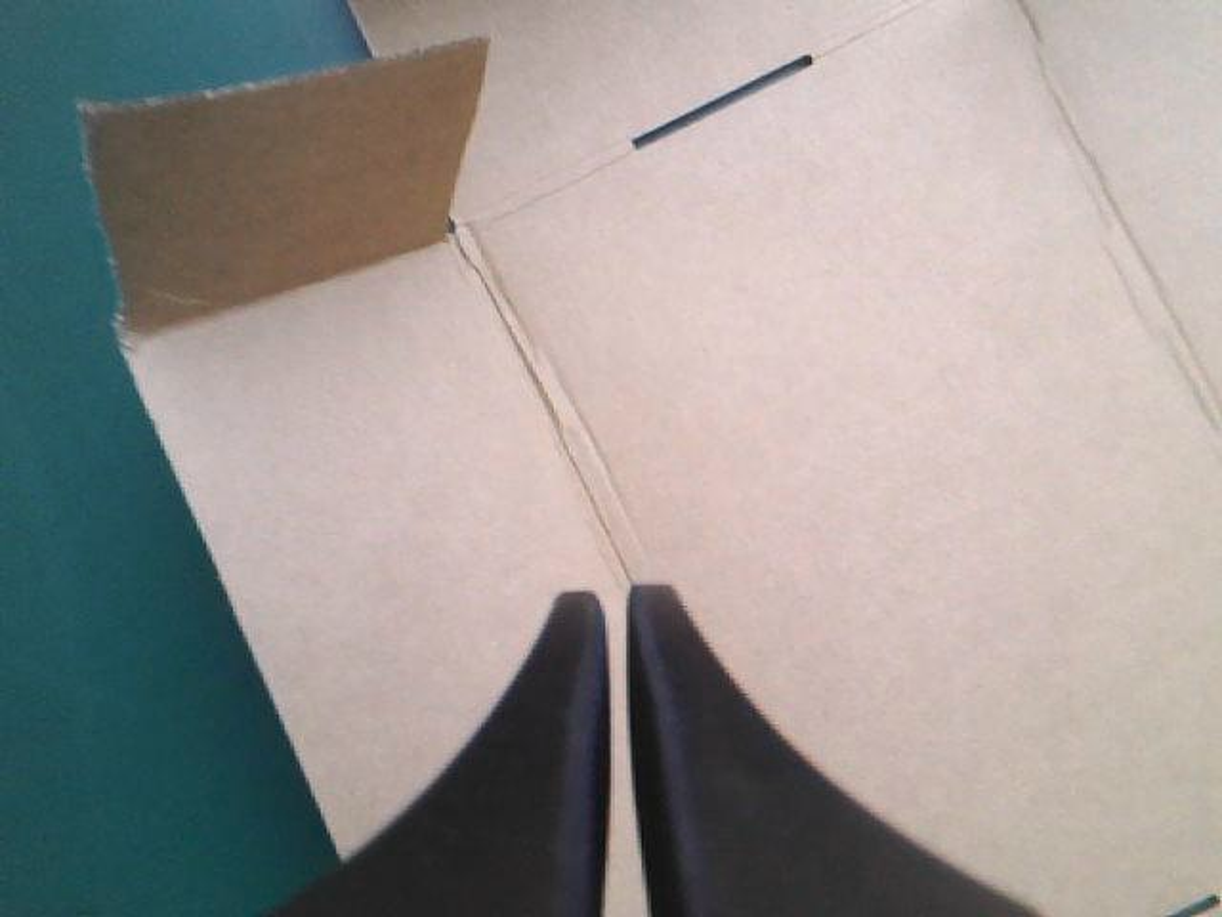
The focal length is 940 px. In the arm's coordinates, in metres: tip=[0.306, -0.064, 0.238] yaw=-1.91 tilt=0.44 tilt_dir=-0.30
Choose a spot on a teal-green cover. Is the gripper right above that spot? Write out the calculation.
Teal-green cover: pixel (155, 793)
Going straight down, the gripper lands at: (619, 556)
Error right in the picture ≈ -0.139 m
Error up in the picture ≈ -0.065 m
Picture right, in the arm's axes = (cos(yaw), sin(yaw)) = (cos(-1.91), sin(-1.91)) = (-0.333, -0.943)
Picture up, in the arm's axes = (-sin(yaw), cos(yaw)) = (0.943, -0.333)
Move = error right × picture right + error up × picture up = -0.139 × (-0.333, -0.943) + (-0.065) × (0.943, -0.333) = (-0.015, 0.153) m
New position = tip + move = (0.306, -0.064) + (-0.015, 0.153) = (0.291, 0.089) m
Distance to move = √((-0.015)² + 0.153²) = 0.154 m
Lined up (within 0.02 m)? 0.154 ≥ 0.02, so no
